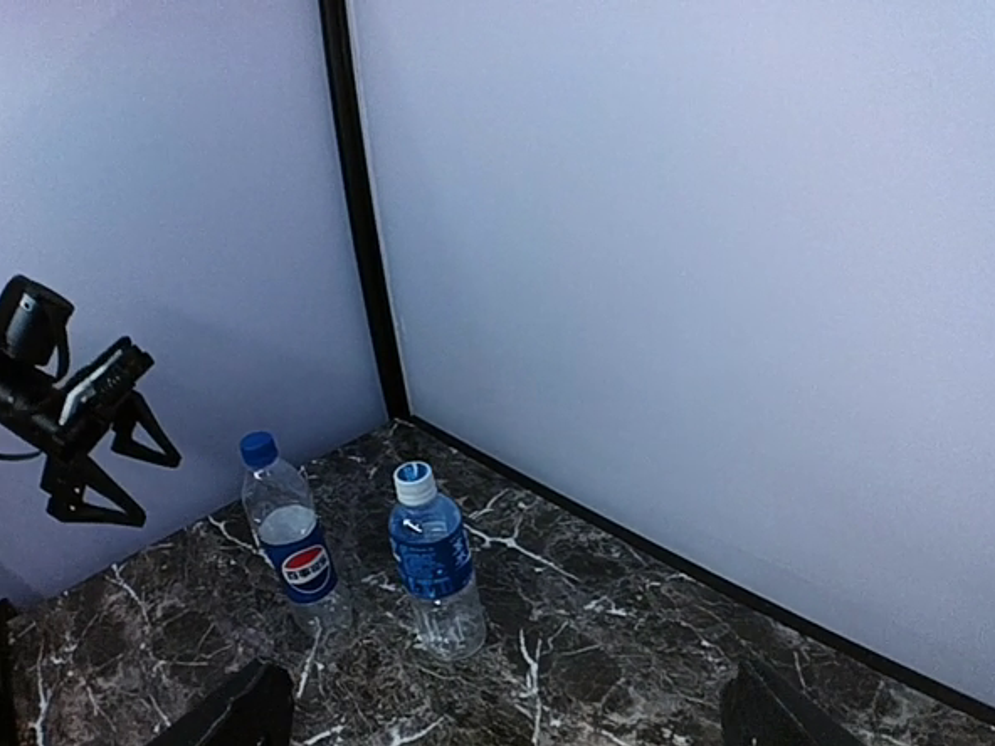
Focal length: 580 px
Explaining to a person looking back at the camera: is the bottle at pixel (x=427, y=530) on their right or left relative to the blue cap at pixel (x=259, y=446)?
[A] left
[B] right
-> [A] left
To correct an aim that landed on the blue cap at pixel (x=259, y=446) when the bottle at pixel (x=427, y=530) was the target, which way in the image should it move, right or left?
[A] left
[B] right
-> [B] right
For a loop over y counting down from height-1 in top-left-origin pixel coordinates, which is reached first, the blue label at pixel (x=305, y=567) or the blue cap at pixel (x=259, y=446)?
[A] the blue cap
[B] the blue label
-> [B] the blue label
